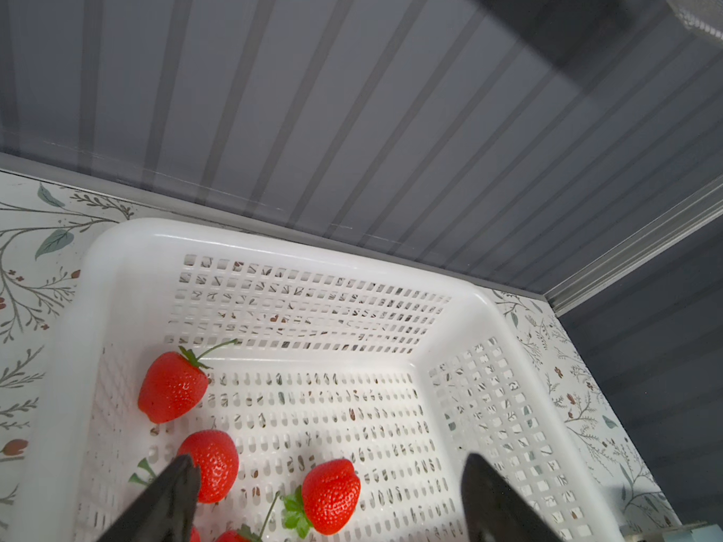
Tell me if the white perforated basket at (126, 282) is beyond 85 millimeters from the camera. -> Yes
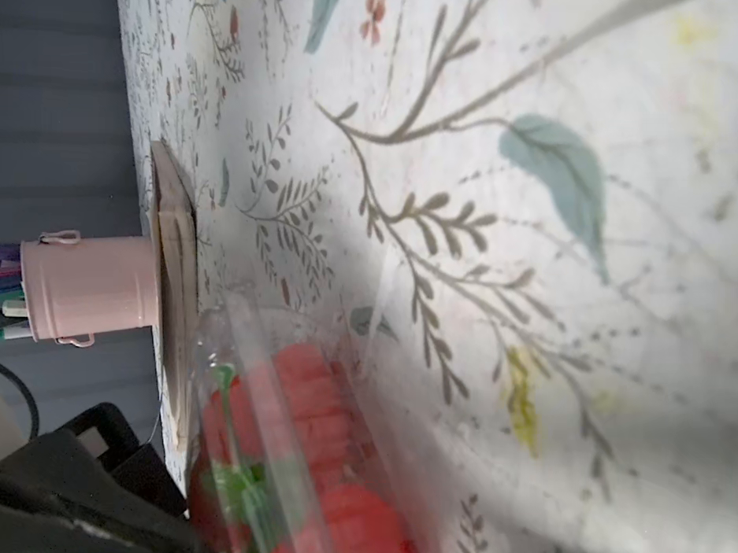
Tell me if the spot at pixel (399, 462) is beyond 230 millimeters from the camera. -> No
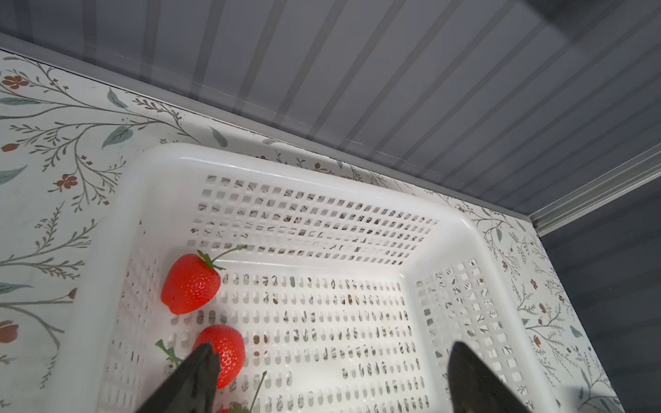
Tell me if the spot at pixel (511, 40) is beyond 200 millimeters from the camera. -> Yes
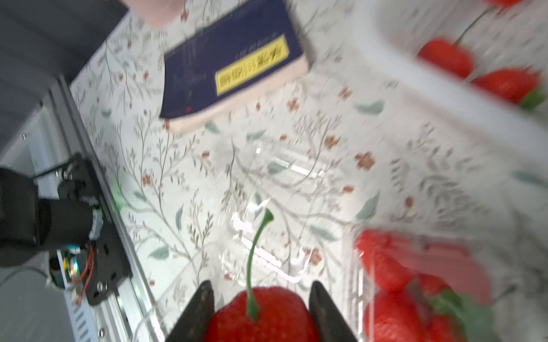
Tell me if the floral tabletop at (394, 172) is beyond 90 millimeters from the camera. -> Yes
